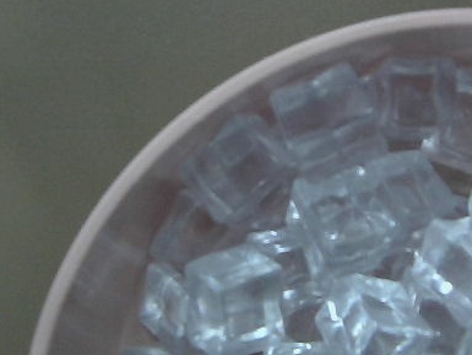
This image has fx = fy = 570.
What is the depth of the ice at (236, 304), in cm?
16.4
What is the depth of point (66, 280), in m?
0.146
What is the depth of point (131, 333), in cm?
17.5
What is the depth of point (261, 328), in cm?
16.5
